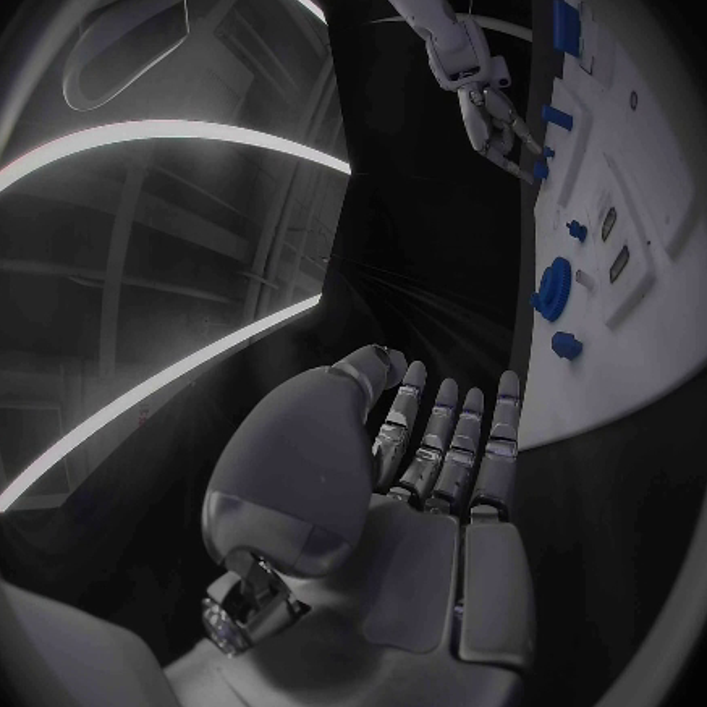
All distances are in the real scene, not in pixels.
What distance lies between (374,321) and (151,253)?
1915 millimetres

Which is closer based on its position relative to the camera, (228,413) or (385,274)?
(228,413)

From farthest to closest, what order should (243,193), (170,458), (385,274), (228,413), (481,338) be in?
(243,193) > (385,274) > (481,338) > (228,413) > (170,458)

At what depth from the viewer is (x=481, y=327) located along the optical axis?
1059mm

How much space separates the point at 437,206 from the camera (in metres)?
1.220

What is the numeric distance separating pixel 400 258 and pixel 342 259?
0.478 metres

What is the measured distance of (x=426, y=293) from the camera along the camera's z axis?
4.187 ft

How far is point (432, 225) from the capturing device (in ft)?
4.119

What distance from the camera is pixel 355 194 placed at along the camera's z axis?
1556 mm

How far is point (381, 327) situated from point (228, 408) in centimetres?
83.5

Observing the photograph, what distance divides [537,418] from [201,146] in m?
2.640

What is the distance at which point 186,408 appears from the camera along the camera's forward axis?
2.186 ft

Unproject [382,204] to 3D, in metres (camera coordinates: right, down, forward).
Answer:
(0.210, -0.840, 1.435)

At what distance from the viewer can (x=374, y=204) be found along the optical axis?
57.94 inches

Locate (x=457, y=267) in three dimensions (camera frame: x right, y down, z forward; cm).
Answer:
(60.7, -40.4, 119.2)

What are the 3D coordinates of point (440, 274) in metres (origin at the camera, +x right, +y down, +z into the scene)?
(0.522, -0.381, 1.244)

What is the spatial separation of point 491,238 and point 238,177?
2.491 meters

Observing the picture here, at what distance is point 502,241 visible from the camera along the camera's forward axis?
102.9 centimetres

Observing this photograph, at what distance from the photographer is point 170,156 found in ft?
4.048

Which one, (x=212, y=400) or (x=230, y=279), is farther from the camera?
(x=230, y=279)

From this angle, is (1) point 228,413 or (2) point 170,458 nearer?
(2) point 170,458

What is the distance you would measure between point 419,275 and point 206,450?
1.302m

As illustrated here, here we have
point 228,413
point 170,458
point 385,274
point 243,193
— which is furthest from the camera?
point 243,193
